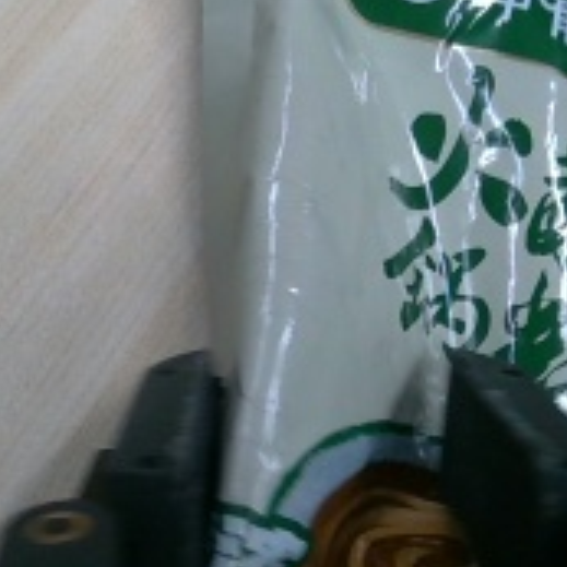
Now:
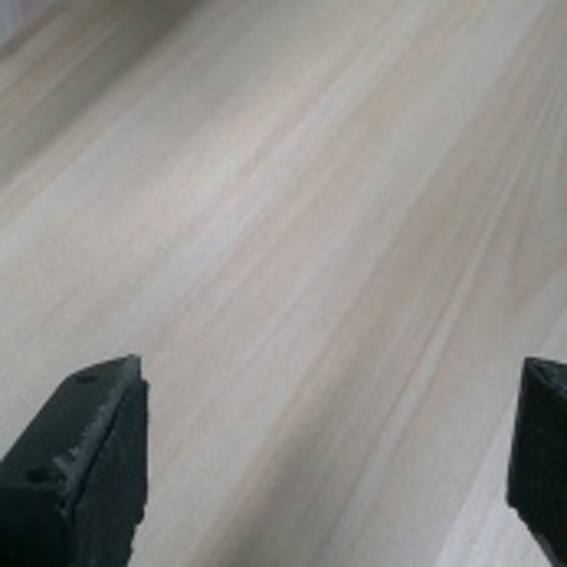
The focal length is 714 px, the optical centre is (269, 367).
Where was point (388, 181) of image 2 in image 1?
out of view
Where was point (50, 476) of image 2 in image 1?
on the gripper
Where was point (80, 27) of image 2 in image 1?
out of view
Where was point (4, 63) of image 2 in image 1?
out of view
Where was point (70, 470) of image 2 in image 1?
on the gripper
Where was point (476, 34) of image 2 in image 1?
out of view
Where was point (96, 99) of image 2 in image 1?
out of view
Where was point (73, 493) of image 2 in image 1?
on the gripper
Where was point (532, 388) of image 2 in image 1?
on the gripper
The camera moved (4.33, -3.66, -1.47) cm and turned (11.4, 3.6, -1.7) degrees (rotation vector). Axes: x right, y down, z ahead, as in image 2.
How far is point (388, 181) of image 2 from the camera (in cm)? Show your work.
Same point in image 1: out of view, so can't triangulate
Estimated depth ≈ 20.1 cm
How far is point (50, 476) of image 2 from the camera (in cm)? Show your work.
Same point in image 1: it moves with the camera, so can't triangulate
Estimated depth ≈ 7.1 cm
